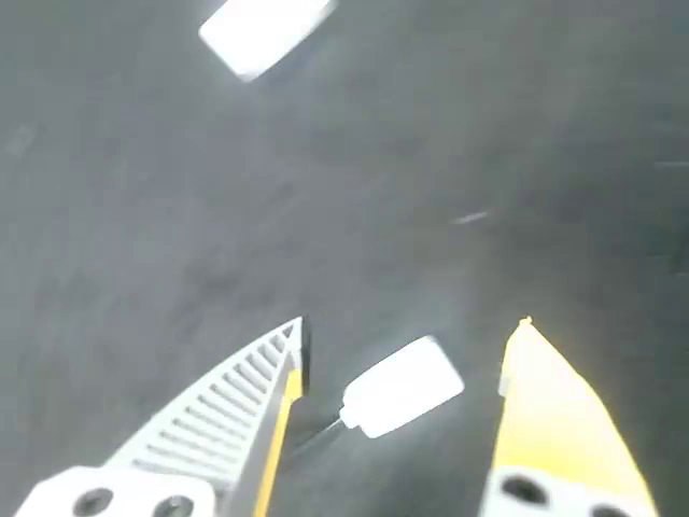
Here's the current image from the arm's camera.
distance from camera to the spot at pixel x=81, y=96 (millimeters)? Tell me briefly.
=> Roughly 251mm from the viewpoint.
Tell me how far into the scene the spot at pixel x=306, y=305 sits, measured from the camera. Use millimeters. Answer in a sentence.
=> Its depth is about 259mm.
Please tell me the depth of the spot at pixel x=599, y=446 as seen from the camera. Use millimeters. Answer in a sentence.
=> It's roughly 84mm from the lens.
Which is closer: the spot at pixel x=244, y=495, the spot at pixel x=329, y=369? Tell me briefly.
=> The spot at pixel x=244, y=495, it seems.
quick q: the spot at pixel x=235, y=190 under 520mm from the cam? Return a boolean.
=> true
